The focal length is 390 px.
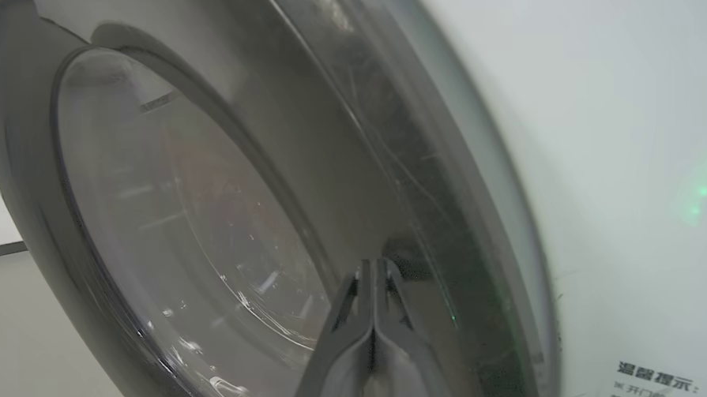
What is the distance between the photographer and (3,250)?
1475 mm

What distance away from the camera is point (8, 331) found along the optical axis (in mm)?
1010

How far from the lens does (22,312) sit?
1085 millimetres

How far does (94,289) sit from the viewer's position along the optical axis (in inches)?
12.70

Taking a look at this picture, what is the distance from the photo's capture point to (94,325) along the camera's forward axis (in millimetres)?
333

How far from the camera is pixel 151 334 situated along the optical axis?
1.113 feet

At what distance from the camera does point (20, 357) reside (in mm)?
915

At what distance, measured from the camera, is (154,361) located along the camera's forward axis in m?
0.341
